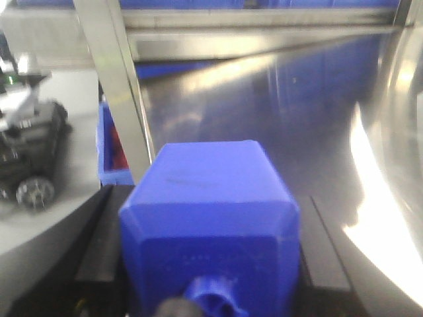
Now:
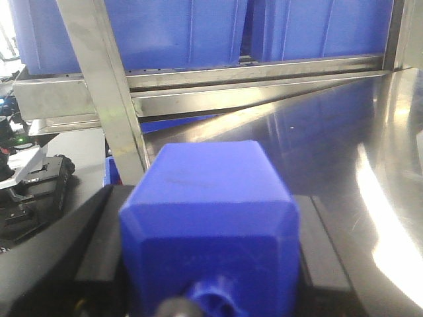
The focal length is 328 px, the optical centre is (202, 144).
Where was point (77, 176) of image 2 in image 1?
[70, 123]
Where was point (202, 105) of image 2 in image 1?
[202, 50]
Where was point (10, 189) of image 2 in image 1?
[2, 133]
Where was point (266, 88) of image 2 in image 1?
[271, 36]
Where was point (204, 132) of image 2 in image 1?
[203, 81]
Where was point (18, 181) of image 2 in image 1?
[10, 126]
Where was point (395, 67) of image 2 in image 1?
[407, 23]
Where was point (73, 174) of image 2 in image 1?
[66, 121]
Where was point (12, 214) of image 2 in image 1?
[4, 158]
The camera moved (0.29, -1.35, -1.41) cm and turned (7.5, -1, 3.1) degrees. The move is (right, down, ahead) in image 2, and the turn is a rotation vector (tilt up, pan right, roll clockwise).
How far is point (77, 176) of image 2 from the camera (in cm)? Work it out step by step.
In image 1: (70, 123)
Lens distortion: small
Without the rotation = (70, 123) rotated by (-7.5, 1, -3.1) degrees = (77, 173)
Disparity in y = 173 - 176 = -3 px, too small to triangulate
Estimated depth: about 182.6 cm
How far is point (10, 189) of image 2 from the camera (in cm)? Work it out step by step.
In image 1: (2, 133)
Lens distortion: small
Without the rotation = (2, 133) rotated by (-7.5, 1, -3.1) degrees = (9, 187)
Disparity in y = 187 - 189 = -2 px, too small to triangulate
Estimated depth: about 145.4 cm
